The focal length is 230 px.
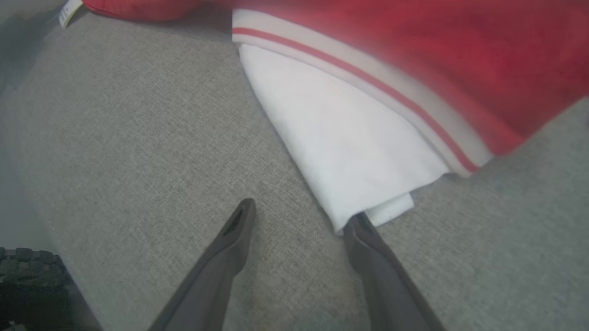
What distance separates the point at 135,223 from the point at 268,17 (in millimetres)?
130

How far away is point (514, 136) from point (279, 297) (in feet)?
0.344

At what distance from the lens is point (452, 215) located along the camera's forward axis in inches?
3.69

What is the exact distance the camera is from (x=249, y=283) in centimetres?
9.4

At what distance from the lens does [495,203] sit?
9.5 cm

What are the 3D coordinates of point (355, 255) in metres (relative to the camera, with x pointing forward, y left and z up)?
(0.083, -0.022, -0.033)

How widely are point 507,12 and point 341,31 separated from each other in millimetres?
64

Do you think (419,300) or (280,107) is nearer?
(419,300)

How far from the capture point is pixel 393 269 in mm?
69

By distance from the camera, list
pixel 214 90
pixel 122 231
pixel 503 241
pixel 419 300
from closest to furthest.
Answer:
1. pixel 419 300
2. pixel 503 241
3. pixel 122 231
4. pixel 214 90

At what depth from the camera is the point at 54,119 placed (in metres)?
0.153

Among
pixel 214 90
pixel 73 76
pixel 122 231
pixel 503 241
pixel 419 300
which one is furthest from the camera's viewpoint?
pixel 73 76

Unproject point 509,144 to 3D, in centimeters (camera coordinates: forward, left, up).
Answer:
(7.9, -7.7, 0.7)

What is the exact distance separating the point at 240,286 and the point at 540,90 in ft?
0.412

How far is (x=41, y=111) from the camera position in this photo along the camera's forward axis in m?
0.160

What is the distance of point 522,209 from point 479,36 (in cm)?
7.3

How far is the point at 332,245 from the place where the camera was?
0.309 ft

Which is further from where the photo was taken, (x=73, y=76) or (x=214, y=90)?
(x=73, y=76)

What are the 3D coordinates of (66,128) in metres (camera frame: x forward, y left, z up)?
(0.148, 0.154, 0.024)

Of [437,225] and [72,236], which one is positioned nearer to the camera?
[437,225]

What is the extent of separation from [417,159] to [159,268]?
5.01 inches

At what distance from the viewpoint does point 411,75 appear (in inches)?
3.92

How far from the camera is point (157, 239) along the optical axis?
108 millimetres
